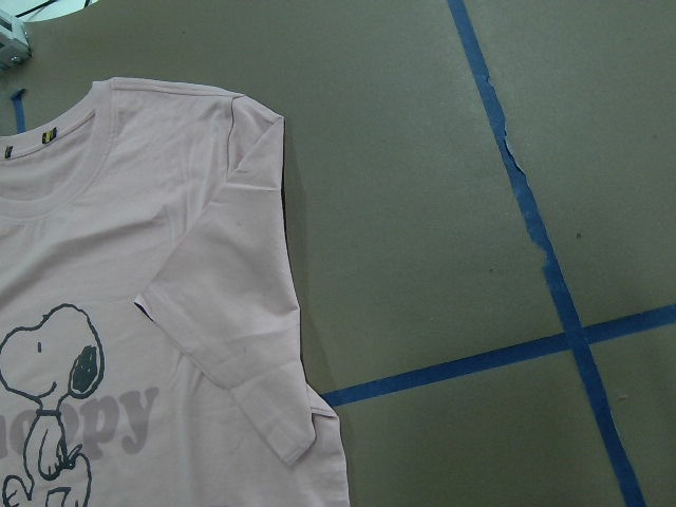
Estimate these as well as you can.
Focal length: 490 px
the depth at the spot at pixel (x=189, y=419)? It's roughly 13.8 inches from the lens.
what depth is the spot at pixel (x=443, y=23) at I'd say 13.7 inches.
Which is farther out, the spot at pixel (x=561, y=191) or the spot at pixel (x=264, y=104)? That would be the spot at pixel (x=264, y=104).
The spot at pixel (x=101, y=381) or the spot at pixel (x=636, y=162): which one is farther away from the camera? I think the spot at pixel (x=101, y=381).
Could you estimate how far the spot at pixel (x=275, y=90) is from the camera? Roughly 15.0 inches.
